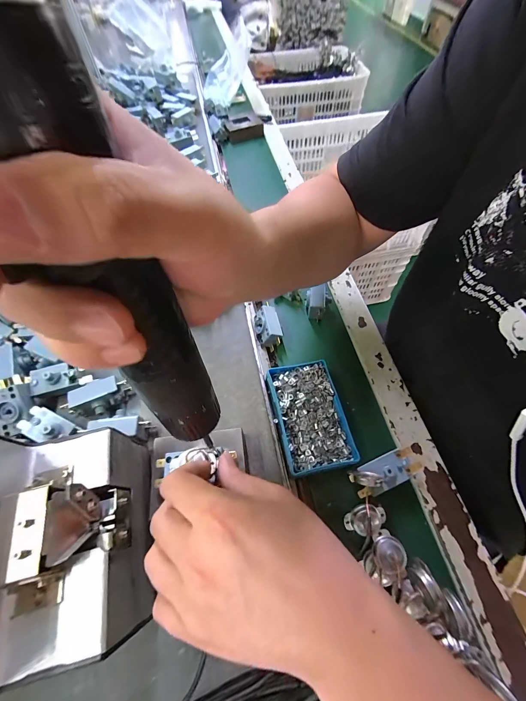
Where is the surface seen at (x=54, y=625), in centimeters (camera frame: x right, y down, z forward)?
(-11.5, 15.1, 15.8)

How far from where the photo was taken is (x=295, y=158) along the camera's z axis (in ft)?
3.260

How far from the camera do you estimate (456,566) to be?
0.252 m

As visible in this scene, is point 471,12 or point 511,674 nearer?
point 471,12

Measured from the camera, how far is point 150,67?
2.333 feet

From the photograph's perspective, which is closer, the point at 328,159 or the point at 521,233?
the point at 521,233

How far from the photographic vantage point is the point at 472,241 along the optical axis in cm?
24.2

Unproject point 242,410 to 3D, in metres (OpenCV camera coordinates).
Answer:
(-0.022, 0.062, 0.300)

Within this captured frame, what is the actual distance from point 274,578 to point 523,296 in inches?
9.89

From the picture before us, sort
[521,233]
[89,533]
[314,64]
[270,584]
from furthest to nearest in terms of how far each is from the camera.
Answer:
[314,64] > [521,233] > [89,533] > [270,584]

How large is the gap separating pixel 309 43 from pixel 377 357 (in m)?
2.481

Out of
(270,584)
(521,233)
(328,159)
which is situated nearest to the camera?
(270,584)

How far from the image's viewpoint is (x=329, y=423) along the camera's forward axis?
308 mm

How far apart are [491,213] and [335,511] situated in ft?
0.931

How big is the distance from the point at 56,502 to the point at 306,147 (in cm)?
115.5

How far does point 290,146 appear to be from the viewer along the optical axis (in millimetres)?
964

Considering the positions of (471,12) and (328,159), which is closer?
(471,12)

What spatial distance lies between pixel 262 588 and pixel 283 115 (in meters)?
1.489

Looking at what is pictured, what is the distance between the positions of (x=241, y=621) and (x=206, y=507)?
0.054 metres

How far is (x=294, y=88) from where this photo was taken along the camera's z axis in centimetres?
112.0

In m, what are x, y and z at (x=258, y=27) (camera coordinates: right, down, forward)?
(-0.020, -1.459, 1.300)

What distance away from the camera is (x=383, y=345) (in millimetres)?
364

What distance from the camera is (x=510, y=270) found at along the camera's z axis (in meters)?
0.212
